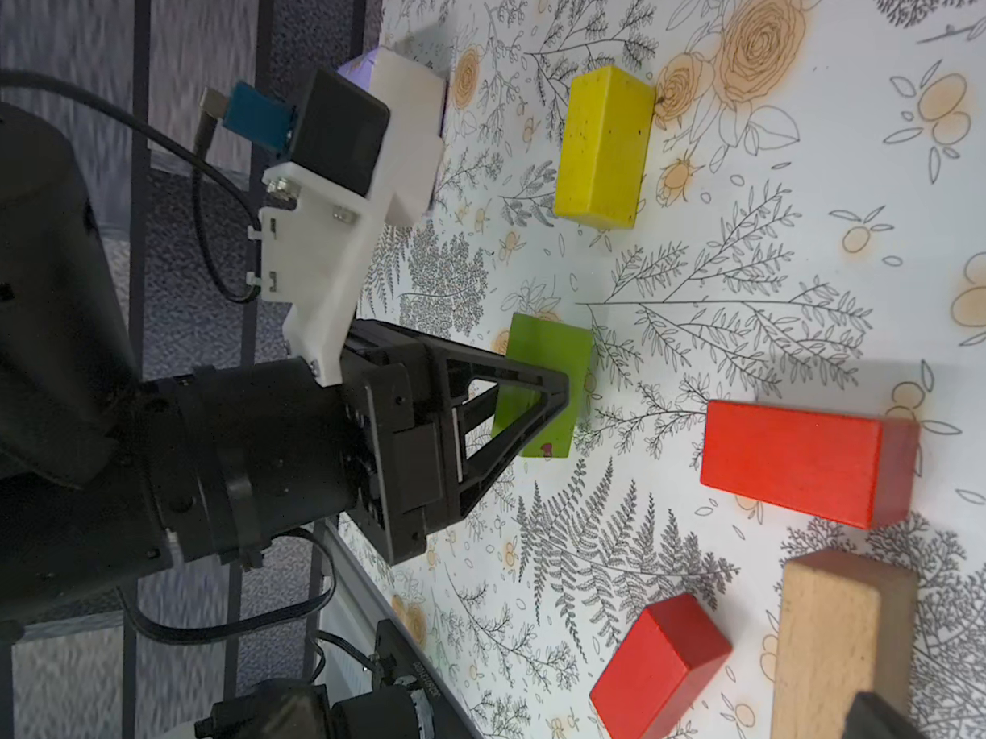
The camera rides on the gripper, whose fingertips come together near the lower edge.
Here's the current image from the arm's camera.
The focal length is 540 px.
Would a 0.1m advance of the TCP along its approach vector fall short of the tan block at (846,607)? No
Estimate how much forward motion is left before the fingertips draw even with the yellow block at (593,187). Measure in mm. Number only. 199
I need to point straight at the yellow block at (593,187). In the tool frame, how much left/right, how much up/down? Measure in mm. right by 8 / up by 64
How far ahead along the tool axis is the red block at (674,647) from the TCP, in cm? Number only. 9
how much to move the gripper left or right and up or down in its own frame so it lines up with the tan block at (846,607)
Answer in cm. right by 8 / down by 3
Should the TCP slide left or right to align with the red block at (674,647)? right
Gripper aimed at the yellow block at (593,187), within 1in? No
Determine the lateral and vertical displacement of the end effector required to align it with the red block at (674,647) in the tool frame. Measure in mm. right by 38 / down by 78
